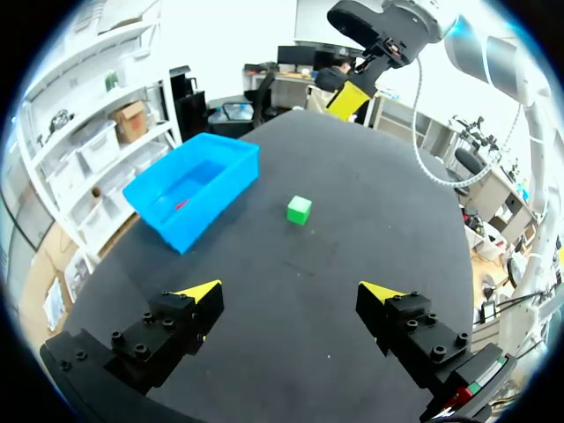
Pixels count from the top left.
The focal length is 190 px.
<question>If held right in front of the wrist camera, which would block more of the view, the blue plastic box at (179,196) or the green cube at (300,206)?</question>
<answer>the blue plastic box</answer>
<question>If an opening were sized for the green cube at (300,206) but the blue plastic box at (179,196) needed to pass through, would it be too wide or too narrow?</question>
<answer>too narrow</answer>
